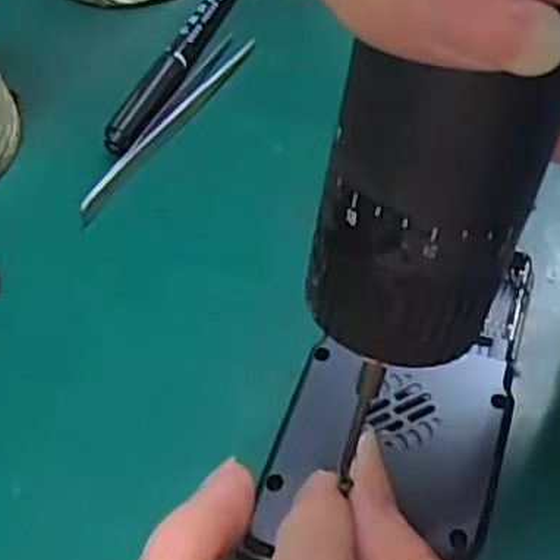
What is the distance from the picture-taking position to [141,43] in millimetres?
338

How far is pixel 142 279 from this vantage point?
285 millimetres

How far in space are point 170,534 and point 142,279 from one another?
0.131m

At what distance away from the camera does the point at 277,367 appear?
279mm

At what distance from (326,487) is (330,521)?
1.2 cm

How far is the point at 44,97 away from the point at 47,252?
79mm

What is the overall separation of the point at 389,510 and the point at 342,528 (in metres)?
0.015

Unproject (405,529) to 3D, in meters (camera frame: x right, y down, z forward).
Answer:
(0.027, 0.053, 0.174)

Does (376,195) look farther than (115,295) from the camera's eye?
No

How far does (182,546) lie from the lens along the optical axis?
0.165m

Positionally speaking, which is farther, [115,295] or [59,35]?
[59,35]

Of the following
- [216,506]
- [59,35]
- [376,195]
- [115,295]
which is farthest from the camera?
[59,35]

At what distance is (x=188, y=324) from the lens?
285mm

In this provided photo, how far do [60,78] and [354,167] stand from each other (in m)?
0.243

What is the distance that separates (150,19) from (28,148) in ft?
0.264

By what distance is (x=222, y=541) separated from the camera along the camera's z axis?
170 millimetres

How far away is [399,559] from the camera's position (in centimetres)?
16.9

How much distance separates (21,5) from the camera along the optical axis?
0.370 m

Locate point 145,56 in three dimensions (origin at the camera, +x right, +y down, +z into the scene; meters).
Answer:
(-0.053, -0.090, 0.332)

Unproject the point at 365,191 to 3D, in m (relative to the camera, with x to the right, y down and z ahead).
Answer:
(0.013, -0.014, 0.125)

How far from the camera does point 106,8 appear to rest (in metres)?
0.358

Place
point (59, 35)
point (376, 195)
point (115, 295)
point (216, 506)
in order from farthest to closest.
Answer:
1. point (59, 35)
2. point (115, 295)
3. point (216, 506)
4. point (376, 195)
